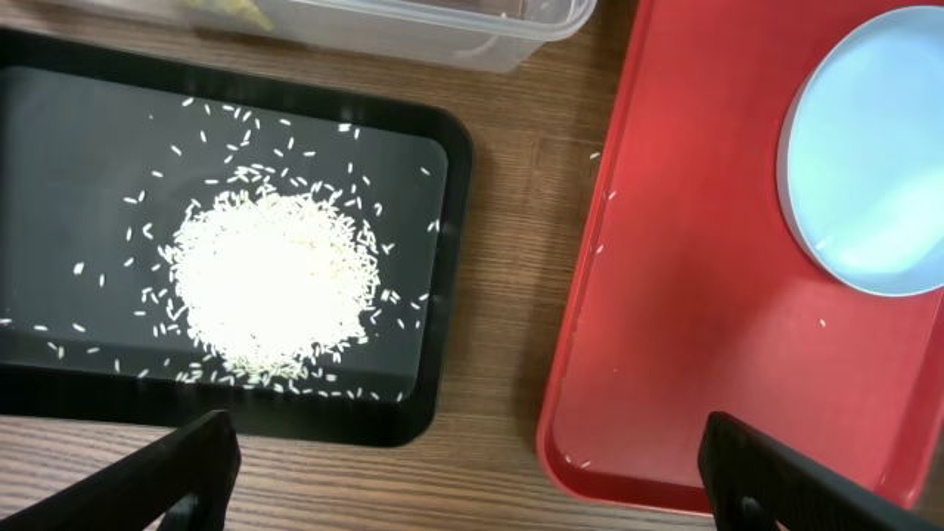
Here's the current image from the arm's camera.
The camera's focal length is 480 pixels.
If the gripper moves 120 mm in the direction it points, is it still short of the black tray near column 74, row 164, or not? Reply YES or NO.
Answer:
YES
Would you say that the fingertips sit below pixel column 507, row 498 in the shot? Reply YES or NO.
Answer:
NO
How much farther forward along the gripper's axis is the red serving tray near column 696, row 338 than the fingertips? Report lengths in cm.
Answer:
20.1 cm
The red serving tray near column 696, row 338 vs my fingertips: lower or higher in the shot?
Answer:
higher
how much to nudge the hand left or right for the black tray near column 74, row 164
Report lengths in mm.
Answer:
left by 219 mm
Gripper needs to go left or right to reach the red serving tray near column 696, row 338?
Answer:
right
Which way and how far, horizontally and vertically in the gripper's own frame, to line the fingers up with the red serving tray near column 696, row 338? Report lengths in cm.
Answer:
right by 15.4 cm; down by 11.5 cm
